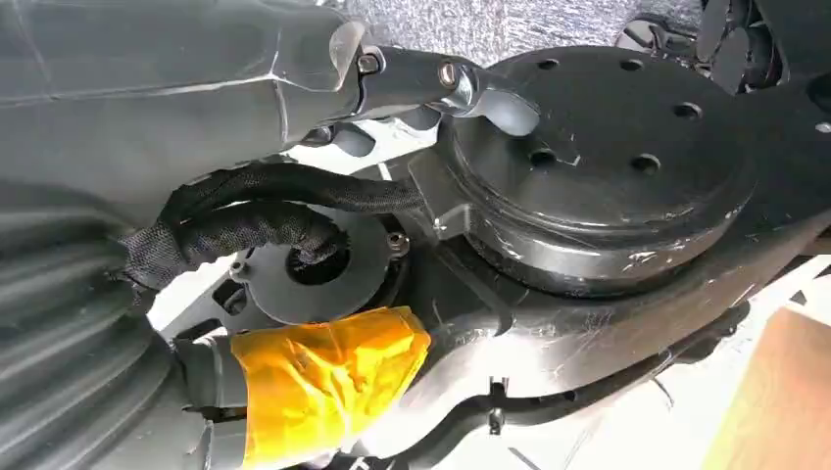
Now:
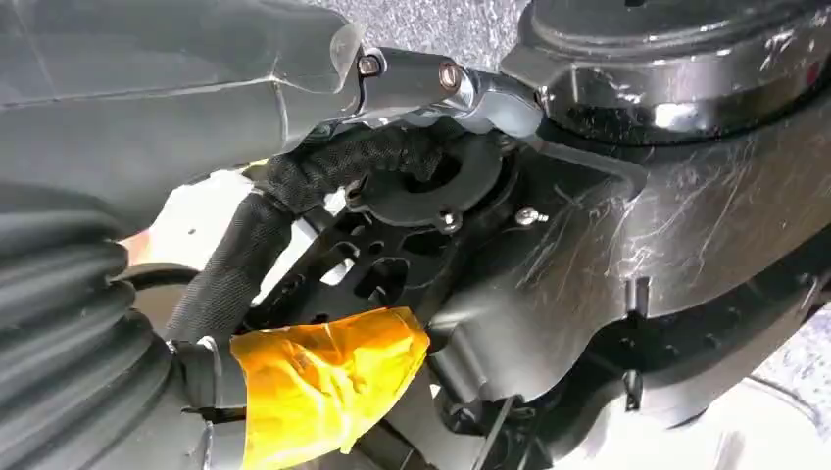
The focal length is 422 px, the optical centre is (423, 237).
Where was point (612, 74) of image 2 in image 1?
[499, 231]
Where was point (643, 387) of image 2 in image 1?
[505, 422]
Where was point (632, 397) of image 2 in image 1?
[496, 424]
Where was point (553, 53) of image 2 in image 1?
[456, 180]
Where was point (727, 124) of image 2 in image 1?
[593, 291]
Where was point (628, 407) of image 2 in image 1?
[491, 432]
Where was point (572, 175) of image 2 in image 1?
[452, 295]
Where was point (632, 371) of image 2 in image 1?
[498, 409]
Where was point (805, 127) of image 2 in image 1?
[657, 304]
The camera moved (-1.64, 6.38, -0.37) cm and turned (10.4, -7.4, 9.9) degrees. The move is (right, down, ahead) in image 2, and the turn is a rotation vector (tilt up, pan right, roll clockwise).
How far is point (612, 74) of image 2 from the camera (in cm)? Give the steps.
Same point in image 1: (499, 231)
Lens distortion: small
Corrected for the turn = (499, 231) rotated by (-10.4, 7.4, -9.9) degrees = (563, 291)
Parallax in y = 291 - 74 = 217 px
Pixels from centre = 291 - 237 = 54 px
Depth = (focal length * move down - pixels from centre * move ahead) / parallax = (422 * 6.38 - 54 * (-0.37)) / 217 = (2692.36 - (-19.98)) / 217 = 2712.34 / 217 = 12.5 cm
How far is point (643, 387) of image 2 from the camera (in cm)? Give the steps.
Same point in image 1: (505, 422)
Lens distortion: small
Corrected for the turn = (505, 422) rotated by (-10.4, 7.4, -9.9) degrees = (618, 507)
Parallax in y = 507 - 387 = 120 px
Pixels from centre = 507 - 237 = 270 px
Depth = (focal length * move down - pixels from centre * move ahead) / parallax = (422 * 6.38 - 270 * (-0.37)) / 120 = (2692.36 - (-99.9)) / 120 = 2792.26 / 120 = 23.3 cm
